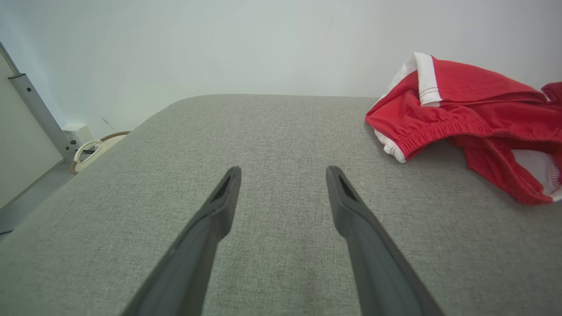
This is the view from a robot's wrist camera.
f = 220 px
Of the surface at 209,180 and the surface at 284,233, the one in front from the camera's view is the surface at 284,233.
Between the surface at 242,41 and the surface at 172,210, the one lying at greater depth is the surface at 242,41.
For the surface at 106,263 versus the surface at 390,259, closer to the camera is the surface at 390,259.
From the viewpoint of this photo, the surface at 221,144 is twenty-six centimetres away.
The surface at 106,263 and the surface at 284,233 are fourteen centimetres apart.
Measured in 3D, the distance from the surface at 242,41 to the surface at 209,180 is forty-five centimetres.
